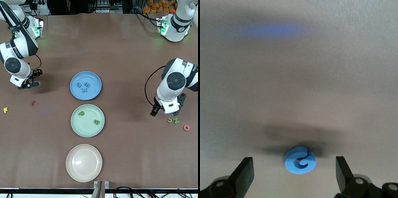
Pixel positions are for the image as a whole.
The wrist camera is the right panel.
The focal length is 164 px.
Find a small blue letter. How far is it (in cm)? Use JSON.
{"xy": [300, 160], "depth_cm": 16.7}
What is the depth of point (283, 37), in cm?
12.0
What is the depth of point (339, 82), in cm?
13.8
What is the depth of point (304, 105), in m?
0.147
